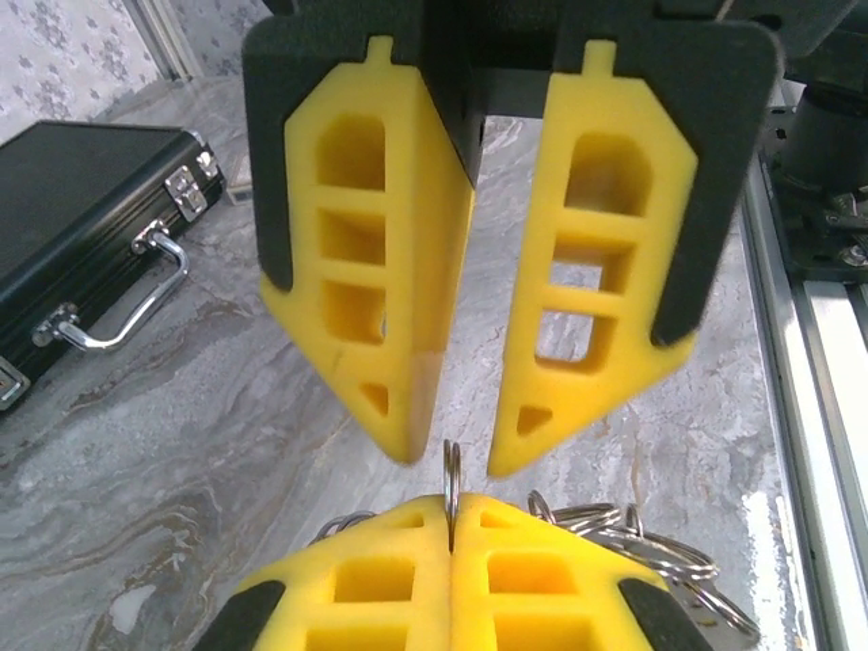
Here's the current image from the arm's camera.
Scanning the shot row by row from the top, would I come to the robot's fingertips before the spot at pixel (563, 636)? Yes.
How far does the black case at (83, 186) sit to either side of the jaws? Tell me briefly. 279 millimetres to the left, roughly.
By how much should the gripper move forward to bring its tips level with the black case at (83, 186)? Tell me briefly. 338 millimetres in the pointing direction.
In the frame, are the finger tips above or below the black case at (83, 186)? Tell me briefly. In the frame, the finger tips are below the black case at (83, 186).
